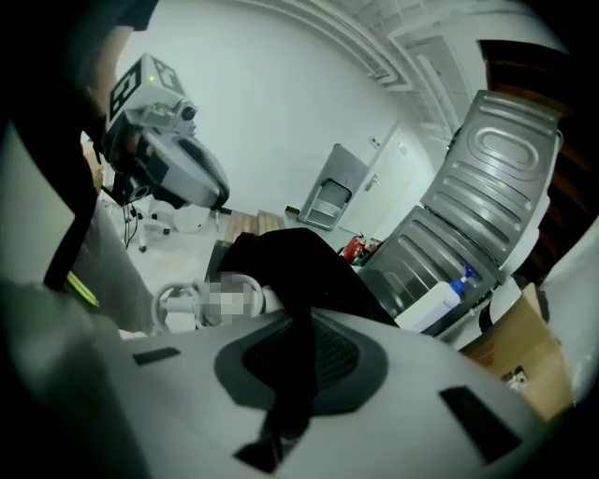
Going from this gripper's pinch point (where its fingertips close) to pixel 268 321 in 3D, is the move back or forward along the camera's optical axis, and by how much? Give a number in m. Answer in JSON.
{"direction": "back", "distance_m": 0.025}

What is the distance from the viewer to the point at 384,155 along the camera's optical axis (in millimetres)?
1862

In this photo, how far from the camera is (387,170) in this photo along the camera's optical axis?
6.683 ft

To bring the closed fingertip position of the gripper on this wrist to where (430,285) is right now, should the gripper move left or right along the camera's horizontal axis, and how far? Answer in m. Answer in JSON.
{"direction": "right", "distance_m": 0.550}

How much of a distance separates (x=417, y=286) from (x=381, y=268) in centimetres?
21.5

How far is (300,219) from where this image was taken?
1.922 meters

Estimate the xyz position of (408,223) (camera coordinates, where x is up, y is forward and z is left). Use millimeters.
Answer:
(75, 613, -525)

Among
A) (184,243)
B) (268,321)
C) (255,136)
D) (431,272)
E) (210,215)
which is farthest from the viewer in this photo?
(210,215)

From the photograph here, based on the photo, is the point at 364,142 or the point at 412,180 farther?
the point at 412,180

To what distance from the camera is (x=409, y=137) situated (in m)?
1.743

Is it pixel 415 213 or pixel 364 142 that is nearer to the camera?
pixel 415 213

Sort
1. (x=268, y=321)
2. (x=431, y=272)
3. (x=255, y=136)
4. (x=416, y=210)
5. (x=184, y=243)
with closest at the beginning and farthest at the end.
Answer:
1. (x=268, y=321)
2. (x=431, y=272)
3. (x=416, y=210)
4. (x=184, y=243)
5. (x=255, y=136)

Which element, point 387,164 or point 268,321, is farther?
point 387,164

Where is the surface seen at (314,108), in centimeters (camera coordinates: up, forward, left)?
(151.0, 129.8, -11.1)

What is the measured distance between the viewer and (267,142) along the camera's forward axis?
1.409 metres

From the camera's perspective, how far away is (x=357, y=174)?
1.762 m

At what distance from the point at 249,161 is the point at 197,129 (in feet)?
2.342

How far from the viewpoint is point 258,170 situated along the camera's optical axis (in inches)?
61.83

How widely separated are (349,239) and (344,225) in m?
0.312

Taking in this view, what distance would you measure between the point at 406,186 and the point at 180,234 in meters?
3.621

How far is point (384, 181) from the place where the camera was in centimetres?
215.0

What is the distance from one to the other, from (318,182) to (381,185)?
128.1 centimetres

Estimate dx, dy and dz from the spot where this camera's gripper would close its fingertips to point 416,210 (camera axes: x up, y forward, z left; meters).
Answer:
(0.192, 0.477, -0.567)

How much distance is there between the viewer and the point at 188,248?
1.097m

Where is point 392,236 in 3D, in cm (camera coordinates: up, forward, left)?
(0.9, 68.2, -47.3)

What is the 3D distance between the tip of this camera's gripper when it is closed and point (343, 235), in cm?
233.8

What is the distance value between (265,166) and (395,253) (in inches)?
63.69
